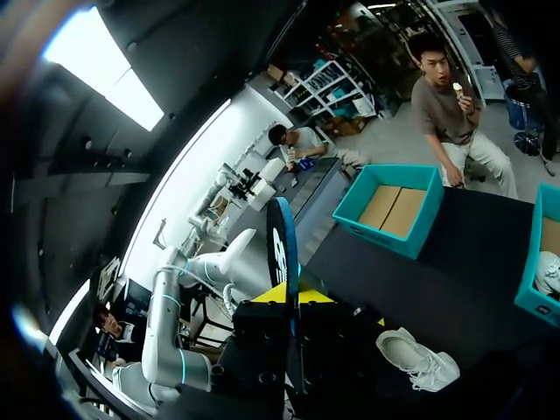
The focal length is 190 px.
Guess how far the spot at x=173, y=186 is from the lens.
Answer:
It's roughly 3.8 m from the lens.
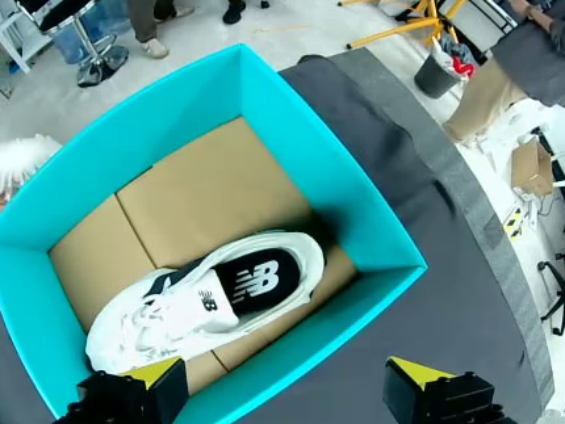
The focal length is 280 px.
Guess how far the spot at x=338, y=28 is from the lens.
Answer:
It's roughly 1.6 m from the lens.
